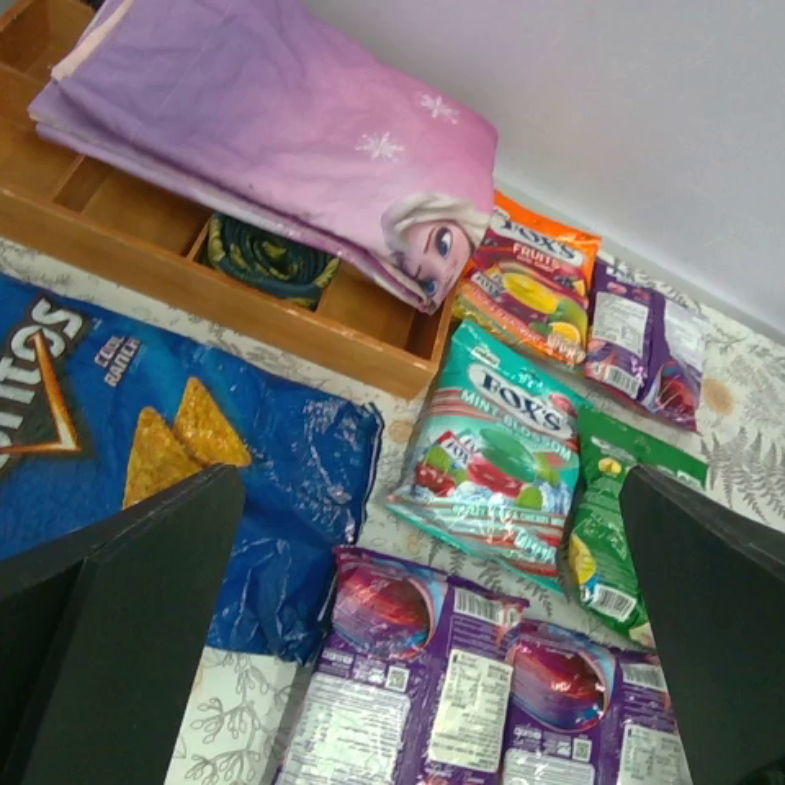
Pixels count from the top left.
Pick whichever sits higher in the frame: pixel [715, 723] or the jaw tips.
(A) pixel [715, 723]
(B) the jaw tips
B
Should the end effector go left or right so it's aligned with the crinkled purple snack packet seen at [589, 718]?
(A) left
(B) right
B
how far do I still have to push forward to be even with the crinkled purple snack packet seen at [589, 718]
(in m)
0.020 meters.
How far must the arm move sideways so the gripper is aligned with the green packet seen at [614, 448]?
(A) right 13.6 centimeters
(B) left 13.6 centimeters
A
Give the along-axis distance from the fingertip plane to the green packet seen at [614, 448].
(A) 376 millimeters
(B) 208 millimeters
B
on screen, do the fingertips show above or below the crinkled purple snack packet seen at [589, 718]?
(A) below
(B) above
B
